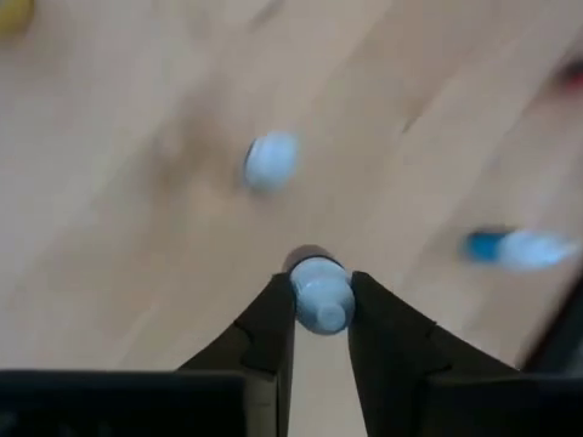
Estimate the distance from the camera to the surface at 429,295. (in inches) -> 9 in
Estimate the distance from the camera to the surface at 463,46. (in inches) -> 9 in
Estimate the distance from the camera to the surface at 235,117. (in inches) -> 7 in
